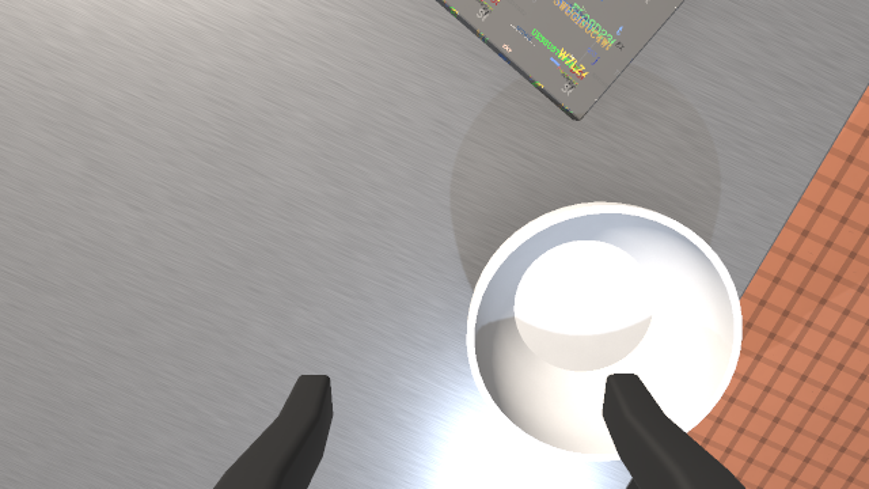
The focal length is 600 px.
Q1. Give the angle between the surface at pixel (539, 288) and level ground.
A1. 0 degrees.

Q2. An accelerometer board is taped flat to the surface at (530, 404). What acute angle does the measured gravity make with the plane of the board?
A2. 24 degrees.

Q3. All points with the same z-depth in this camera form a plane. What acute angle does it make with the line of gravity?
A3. 77 degrees.

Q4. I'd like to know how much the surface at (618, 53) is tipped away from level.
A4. 0 degrees.

